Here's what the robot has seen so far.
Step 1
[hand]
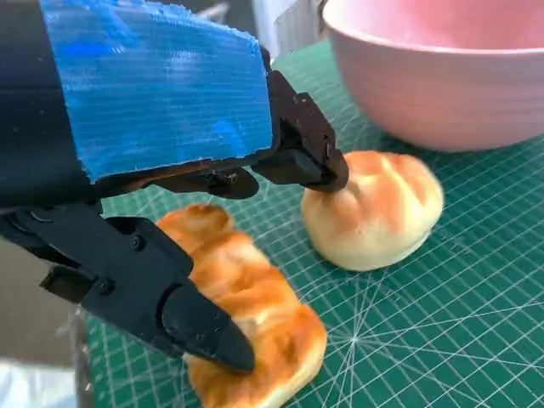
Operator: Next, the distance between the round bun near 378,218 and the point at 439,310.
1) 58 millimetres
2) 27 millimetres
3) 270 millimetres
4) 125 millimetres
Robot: 1
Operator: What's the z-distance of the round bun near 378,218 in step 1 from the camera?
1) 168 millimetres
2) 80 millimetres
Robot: 1
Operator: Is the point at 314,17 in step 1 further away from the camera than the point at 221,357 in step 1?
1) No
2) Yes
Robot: 2
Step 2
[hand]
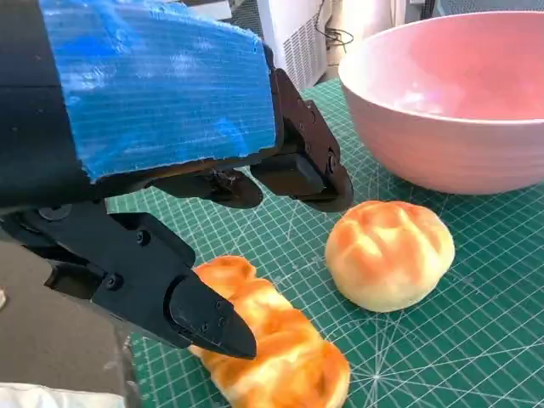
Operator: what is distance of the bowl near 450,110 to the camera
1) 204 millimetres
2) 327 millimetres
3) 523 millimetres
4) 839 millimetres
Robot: 2
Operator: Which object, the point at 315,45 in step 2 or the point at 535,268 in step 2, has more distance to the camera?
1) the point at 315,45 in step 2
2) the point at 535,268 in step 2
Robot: 1
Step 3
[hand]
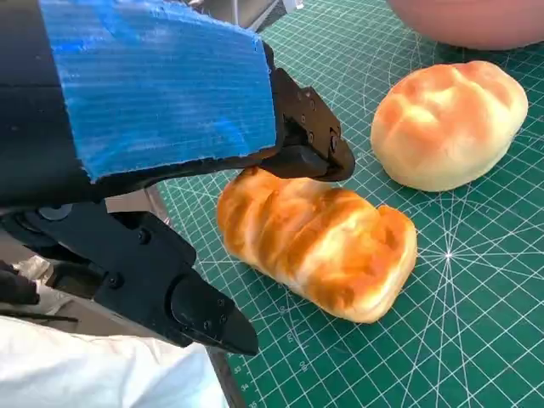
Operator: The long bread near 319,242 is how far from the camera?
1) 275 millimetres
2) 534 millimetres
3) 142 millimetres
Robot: 3
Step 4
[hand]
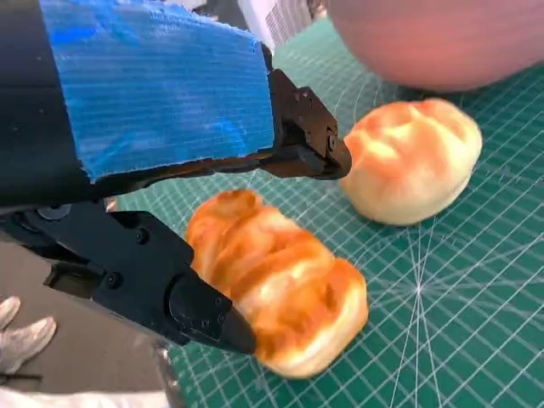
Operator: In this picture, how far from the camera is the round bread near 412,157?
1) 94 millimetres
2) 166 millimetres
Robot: 2
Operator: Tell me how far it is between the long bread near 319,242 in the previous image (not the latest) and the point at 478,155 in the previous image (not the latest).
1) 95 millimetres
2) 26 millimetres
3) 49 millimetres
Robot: 1
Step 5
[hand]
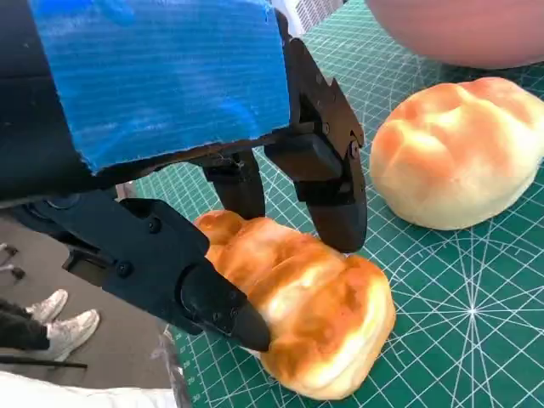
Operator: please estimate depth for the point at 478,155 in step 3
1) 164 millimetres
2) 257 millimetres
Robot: 1
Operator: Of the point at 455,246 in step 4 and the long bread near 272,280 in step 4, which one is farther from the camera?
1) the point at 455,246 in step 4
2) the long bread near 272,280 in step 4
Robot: 1
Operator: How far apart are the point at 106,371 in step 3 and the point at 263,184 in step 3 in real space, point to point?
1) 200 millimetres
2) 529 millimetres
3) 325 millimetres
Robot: 2
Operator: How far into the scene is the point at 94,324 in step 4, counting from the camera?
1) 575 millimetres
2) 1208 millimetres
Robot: 2
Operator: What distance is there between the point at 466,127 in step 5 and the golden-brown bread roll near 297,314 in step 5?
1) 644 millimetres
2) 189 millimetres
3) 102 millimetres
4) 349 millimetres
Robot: 3
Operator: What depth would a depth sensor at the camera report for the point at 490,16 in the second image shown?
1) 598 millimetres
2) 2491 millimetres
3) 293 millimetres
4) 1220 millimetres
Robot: 3
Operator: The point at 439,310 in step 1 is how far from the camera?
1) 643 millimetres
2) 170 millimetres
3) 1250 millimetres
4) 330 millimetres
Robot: 2
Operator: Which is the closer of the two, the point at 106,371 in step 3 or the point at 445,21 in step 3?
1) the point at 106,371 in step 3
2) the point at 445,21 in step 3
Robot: 2
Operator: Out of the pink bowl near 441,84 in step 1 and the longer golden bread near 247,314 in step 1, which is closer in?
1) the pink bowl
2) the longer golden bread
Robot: 2
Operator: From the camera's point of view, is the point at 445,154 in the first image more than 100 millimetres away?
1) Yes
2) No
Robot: 1
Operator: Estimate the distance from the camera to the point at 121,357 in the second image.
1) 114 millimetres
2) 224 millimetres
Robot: 2
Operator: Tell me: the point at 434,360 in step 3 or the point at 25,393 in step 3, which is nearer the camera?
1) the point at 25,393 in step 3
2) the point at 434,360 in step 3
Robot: 2
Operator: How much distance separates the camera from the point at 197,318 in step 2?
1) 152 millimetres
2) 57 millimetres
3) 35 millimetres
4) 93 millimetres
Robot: 4
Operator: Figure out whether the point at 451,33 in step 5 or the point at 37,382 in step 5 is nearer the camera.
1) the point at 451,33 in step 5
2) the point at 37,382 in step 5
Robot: 1
